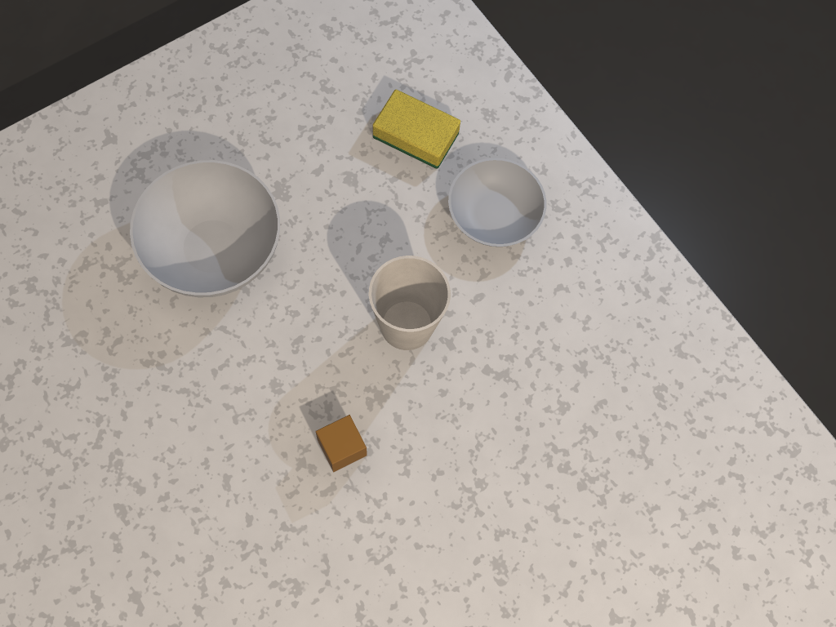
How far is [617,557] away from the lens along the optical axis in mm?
1117

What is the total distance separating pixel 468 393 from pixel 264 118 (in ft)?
1.376

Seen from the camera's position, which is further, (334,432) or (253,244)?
(253,244)

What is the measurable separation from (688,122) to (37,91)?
3.925ft

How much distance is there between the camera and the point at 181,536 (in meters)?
1.106

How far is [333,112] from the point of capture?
129.3 cm

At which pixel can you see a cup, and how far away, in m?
[409, 300], 1.203 m

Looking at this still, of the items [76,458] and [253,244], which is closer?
[76,458]

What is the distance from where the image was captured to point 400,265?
1.134 meters

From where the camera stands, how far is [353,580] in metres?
1.098

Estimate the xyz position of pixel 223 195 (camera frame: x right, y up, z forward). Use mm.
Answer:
(-226, 137, 1228)

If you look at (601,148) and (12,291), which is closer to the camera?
(12,291)

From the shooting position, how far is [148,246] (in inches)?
46.91

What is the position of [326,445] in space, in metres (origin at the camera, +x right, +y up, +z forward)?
(-0.096, -0.138, 1.106)

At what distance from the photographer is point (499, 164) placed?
4.097 feet

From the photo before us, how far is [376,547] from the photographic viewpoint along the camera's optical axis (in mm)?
1110

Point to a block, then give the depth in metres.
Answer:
(341, 442), 1.108 metres

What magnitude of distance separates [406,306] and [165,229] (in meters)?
0.291

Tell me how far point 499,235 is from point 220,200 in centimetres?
32.7
